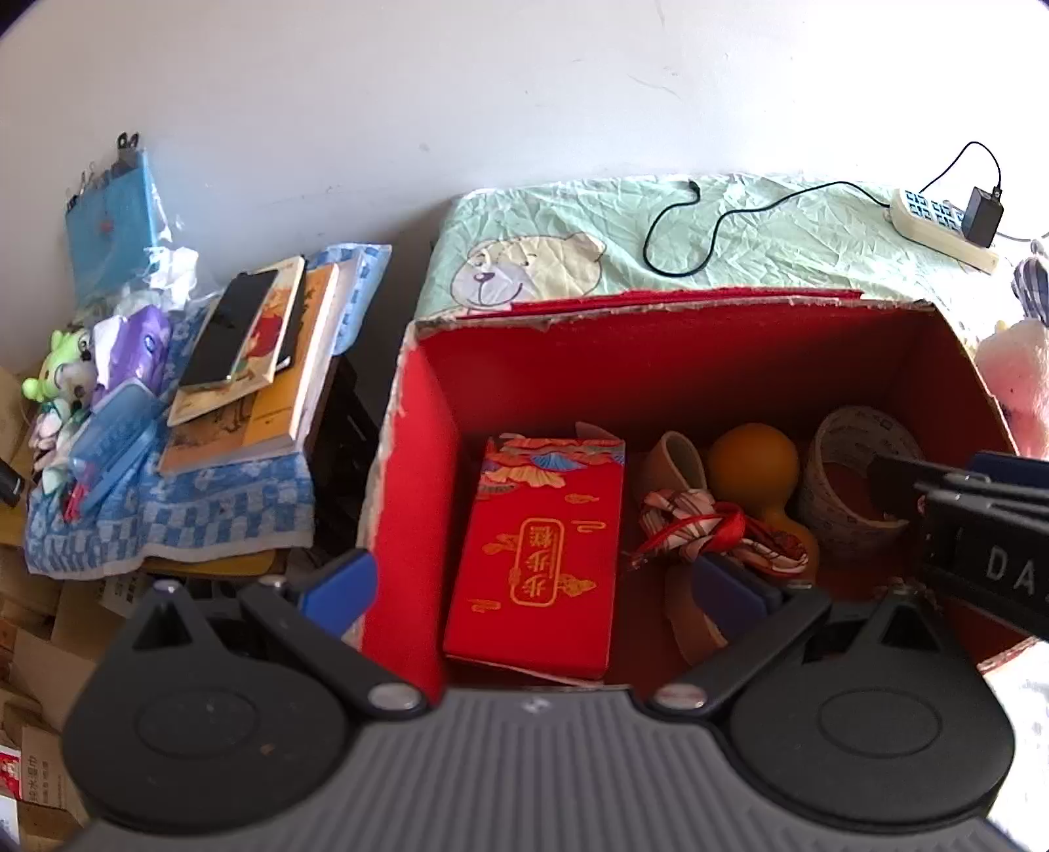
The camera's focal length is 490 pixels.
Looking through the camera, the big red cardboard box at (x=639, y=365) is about 25 centimeters away.
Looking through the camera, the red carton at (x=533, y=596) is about 23 centimeters away.
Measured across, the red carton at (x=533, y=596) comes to 8 centimeters.
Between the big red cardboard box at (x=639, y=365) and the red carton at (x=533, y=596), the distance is 13 centimeters.
